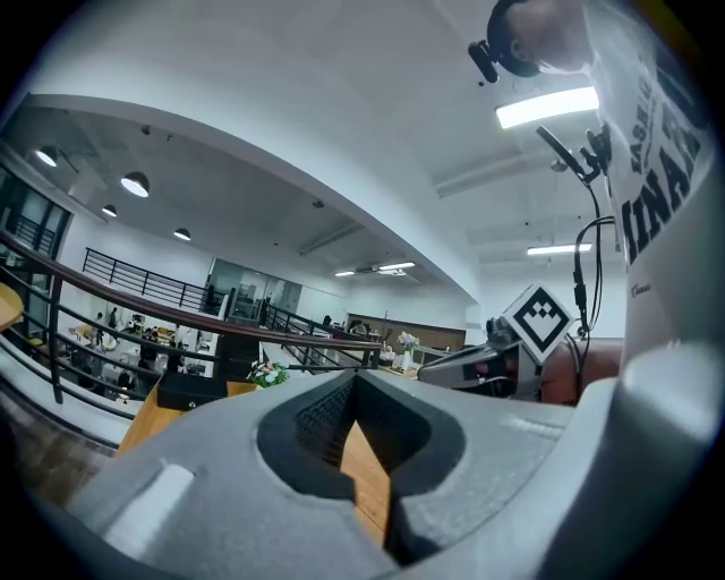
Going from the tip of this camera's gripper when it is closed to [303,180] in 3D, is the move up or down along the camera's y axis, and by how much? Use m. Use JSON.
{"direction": "up", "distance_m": 0.905}

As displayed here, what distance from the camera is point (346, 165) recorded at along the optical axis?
1380 millimetres

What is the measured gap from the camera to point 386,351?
7.057ft

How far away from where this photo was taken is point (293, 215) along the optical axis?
418.0cm

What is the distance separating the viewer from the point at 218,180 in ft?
9.416

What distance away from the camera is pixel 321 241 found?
512.6 cm

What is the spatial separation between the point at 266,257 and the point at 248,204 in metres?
2.004

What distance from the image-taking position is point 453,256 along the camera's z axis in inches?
111.02

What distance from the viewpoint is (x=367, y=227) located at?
1.722 m

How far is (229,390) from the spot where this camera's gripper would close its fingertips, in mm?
851

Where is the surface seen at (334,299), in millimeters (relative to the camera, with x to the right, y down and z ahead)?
(-923, 440, 6451)

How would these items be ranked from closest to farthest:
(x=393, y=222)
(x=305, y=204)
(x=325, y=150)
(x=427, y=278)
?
1. (x=325, y=150)
2. (x=393, y=222)
3. (x=305, y=204)
4. (x=427, y=278)

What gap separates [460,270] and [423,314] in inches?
93.84

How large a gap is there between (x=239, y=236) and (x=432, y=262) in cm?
570.1

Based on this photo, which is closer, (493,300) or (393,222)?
(393,222)

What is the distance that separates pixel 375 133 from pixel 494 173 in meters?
1.790

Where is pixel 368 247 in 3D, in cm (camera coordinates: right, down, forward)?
(30.1, -125.9, 520.2)

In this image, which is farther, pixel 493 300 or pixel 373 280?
pixel 373 280

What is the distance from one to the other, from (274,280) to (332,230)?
2.840m

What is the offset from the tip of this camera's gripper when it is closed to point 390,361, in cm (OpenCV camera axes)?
(35.0, 79.5, 174.4)

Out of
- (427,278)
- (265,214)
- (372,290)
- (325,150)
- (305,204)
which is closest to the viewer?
(325,150)

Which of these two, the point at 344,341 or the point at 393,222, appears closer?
the point at 344,341

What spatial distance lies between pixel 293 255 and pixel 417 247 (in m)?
5.039

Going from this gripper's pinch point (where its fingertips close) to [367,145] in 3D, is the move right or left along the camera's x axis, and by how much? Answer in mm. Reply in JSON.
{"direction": "right", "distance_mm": 90}

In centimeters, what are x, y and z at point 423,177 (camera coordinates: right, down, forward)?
(98.7, -171.0, 227.9)

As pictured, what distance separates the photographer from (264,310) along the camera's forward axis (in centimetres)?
575.4

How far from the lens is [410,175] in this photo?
2.100 m
